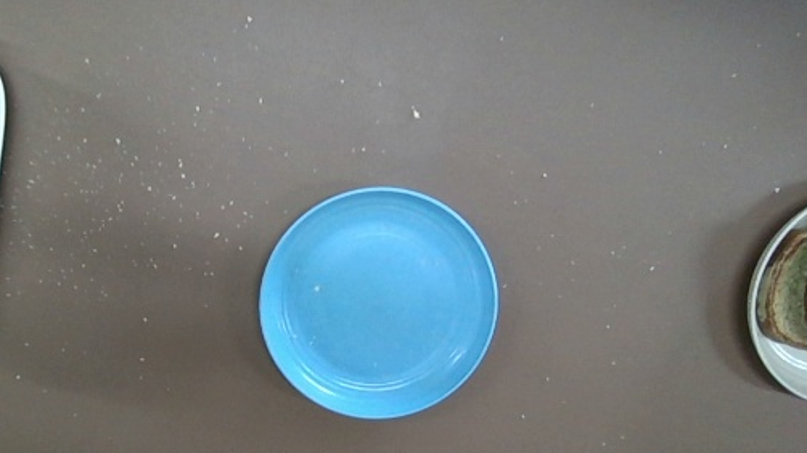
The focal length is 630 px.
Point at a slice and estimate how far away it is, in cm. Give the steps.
Location: (783, 285)
Opposite edges: (789, 235), (789, 344)
Size in pixels = 344 - 235 = 109 px
Physical size: about 9.6 cm
Distance from the camera = focal length * physical size / size in pixels = 630 * 9.6 / 109 = 55.5 cm
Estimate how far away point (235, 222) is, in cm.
52.4
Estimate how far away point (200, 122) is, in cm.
50.9
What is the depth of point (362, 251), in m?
0.526
